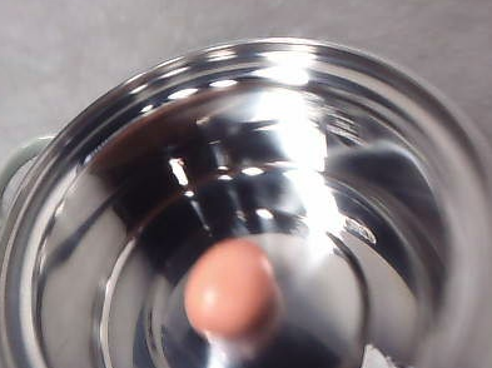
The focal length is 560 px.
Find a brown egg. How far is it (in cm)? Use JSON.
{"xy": [230, 292], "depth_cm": 29.6}
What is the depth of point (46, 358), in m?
0.278
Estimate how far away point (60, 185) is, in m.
0.314
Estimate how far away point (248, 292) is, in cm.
29.6
